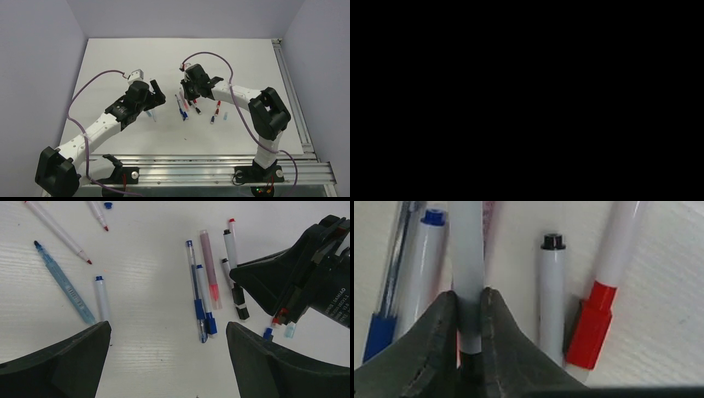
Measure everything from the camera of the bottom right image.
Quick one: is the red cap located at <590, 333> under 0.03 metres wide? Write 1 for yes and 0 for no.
1
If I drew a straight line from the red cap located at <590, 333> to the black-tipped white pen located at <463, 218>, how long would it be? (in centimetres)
That's roughly 7.8 centimetres.
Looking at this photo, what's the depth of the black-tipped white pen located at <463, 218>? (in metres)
Approximately 0.133 metres.
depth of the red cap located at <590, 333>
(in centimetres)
18.1 centimetres, roughly.
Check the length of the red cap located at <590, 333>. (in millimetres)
33 millimetres, roughly.
